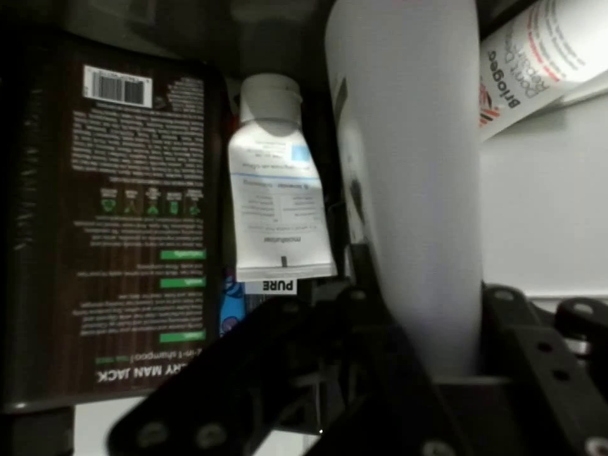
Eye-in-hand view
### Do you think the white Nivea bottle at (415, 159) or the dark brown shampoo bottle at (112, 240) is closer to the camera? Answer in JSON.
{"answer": "white Nivea bottle"}

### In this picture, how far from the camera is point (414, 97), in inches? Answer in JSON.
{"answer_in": 5}

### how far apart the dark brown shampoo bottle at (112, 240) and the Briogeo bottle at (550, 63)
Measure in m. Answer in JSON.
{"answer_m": 0.17}

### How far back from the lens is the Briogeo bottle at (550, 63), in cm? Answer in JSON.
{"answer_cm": 15}

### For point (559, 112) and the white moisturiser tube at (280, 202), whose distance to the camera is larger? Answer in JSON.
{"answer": "white moisturiser tube at (280, 202)"}

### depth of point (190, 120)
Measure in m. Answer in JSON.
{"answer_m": 0.20}

